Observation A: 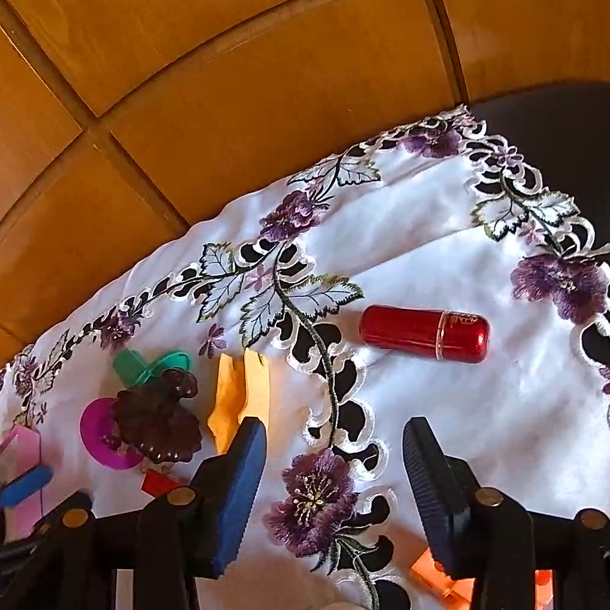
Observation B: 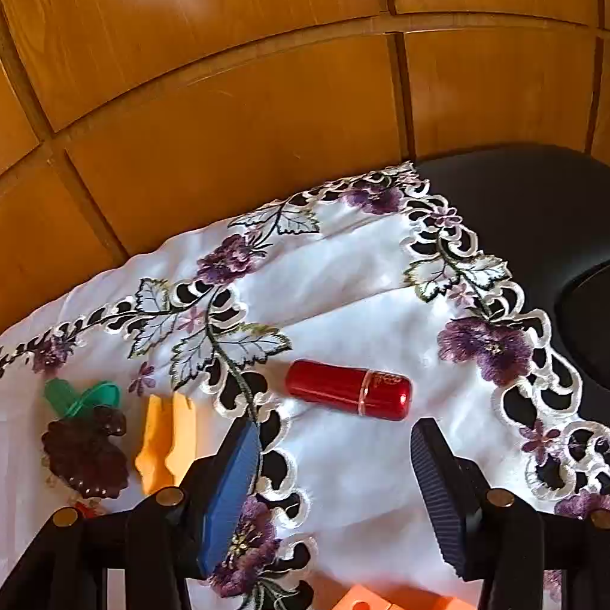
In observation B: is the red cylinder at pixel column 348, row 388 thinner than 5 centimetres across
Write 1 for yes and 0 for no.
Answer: 1
